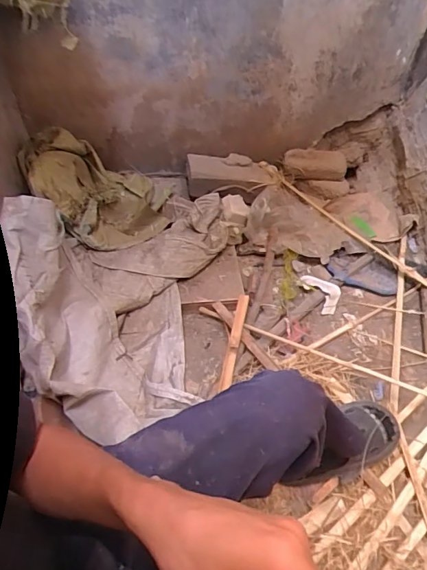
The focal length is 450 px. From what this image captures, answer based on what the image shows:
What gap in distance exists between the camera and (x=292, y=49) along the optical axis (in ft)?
4.29

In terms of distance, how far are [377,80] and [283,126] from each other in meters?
0.31

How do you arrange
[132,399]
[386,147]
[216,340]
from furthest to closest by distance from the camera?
[386,147] > [216,340] > [132,399]

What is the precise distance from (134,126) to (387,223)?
0.90 metres

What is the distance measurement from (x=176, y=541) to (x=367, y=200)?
4.853ft

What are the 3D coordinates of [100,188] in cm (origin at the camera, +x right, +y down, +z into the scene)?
(-35.6, -30.4, 140.6)

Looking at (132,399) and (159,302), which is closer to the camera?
(132,399)

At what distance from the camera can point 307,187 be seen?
1503 millimetres

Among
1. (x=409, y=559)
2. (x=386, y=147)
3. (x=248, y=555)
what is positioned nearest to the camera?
(x=248, y=555)

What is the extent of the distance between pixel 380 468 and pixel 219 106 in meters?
1.11

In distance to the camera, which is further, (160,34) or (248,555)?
(160,34)

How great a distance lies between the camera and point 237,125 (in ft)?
4.77

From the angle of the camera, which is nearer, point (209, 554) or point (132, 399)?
point (209, 554)

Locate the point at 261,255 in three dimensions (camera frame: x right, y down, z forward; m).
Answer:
(0.154, -0.095, 1.414)

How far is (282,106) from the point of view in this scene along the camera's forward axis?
4.696 ft

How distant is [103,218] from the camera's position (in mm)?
1463

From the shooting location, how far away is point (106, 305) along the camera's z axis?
3.779 feet

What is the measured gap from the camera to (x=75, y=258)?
1.27 meters

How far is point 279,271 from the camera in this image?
53.90 inches

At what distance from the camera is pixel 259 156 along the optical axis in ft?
5.06

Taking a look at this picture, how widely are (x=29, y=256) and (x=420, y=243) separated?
1.14 m

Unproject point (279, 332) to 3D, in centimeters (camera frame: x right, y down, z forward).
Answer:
(17.5, 12.6, 119.1)

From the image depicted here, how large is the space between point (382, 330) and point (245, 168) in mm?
689
